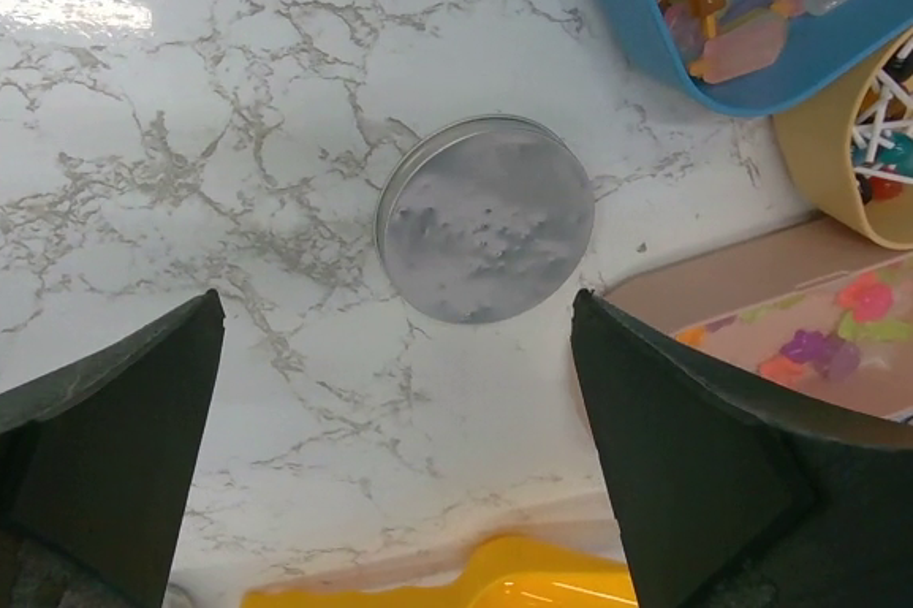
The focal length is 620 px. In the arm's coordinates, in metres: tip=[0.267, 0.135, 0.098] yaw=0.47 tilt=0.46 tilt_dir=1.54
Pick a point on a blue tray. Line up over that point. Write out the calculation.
Blue tray: pixel (826, 45)
Spot straight below the gripper: (340, 181)
Offset right in the image ≈ 0.162 m
Offset up in the image ≈ 0.047 m
Image right, in the arm's axes = (cos(yaw), sin(yaw)) = (cos(0.47), sin(0.47)) = (0.892, 0.453)
Image up, in the arm's axes = (-sin(yaw), cos(yaw)) = (-0.453, 0.892)
Move = offset right * image right + offset up * image up = 0.162 * (0.892, 0.453) + 0.047 * (-0.453, 0.892) = (0.123, 0.115) m
Target = tip + move = (0.267, 0.135) + (0.123, 0.115) = (0.390, 0.250) m
Length of the move = sqrt(0.123^2 + 0.115^2) = 0.168 m
Lined up already (within 0.02 m)? 0.168 >= 0.02, so no
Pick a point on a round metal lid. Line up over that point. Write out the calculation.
Round metal lid: pixel (486, 208)
Spot straight below the gripper: (340, 181)
Offset right in the image ≈ 0.056 m
Offset up in the image ≈ -0.016 m
Image right, in the arm's axes = (cos(yaw), sin(yaw)) = (cos(0.47), sin(0.47)) = (0.892, 0.453)
Image up, in the arm's axes = (-sin(yaw), cos(yaw)) = (-0.453, 0.892)
Move = offset right * image right + offset up * image up = 0.056 * (0.892, 0.453) + (-0.016) * (-0.453, 0.892) = (0.057, 0.011) m
Target = tip + move = (0.267, 0.135) + (0.057, 0.011) = (0.324, 0.146) m
Length of the move = sqrt(0.057^2 + 0.011^2) = 0.058 m
Lined up already (within 0.02 m)? 0.058 >= 0.02, so no
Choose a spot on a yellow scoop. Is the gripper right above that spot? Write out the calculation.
Yellow scoop: pixel (513, 572)
Spot straight below the gripper: (340, 181)
Offset right in the image ≈ 0.070 m
Offset up in the image ≈ -0.206 m
Image right, in the arm's axes = (cos(yaw), sin(yaw)) = (cos(0.47), sin(0.47)) = (0.892, 0.453)
Image up, in the arm's axes = (-sin(yaw), cos(yaw)) = (-0.453, 0.892)
Move = offset right * image right + offset up * image up = 0.070 * (0.892, 0.453) + (-0.206) * (-0.453, 0.892) = (0.156, -0.152) m
Target = tip + move = (0.267, 0.135) + (0.156, -0.152) = (0.423, -0.017) m
Length of the move = sqrt(0.156^2 + (-0.152)^2) = 0.218 m
Lined up (within 0.02 m)? 0.218 >= 0.02, so no
